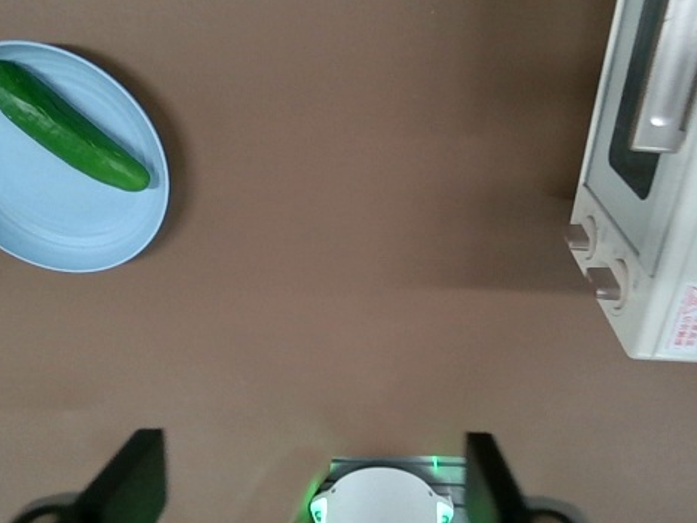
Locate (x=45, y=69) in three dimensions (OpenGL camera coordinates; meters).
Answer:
(-0.266, 0.170, -0.500)

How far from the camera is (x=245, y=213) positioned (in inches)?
22.47

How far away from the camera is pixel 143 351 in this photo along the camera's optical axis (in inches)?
26.26

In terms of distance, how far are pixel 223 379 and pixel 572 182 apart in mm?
443

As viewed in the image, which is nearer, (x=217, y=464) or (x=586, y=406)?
(x=586, y=406)

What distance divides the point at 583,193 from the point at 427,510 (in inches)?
17.32

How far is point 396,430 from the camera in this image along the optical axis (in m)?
0.708

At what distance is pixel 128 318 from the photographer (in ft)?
2.114

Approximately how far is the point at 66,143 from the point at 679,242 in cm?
48.3

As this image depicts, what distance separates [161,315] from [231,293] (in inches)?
3.44

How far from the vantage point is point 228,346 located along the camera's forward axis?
0.657 m

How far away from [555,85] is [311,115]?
21.8 centimetres

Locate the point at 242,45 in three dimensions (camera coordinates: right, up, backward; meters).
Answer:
(-0.091, 0.187, -0.489)

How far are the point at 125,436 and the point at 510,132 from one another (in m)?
0.591

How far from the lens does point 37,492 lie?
803 millimetres

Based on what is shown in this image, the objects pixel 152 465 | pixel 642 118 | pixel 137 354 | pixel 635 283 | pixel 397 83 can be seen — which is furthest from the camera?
pixel 137 354

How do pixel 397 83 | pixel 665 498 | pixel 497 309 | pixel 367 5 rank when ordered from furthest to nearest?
pixel 665 498, pixel 497 309, pixel 397 83, pixel 367 5

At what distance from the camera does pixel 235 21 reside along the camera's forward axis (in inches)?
18.89

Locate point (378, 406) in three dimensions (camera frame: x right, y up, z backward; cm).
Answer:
(3.6, -17.3, -69.1)

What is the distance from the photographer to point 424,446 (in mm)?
720

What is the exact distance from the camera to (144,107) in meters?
0.521

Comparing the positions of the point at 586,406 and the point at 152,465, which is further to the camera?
the point at 586,406

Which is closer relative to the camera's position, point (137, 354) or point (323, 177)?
point (323, 177)
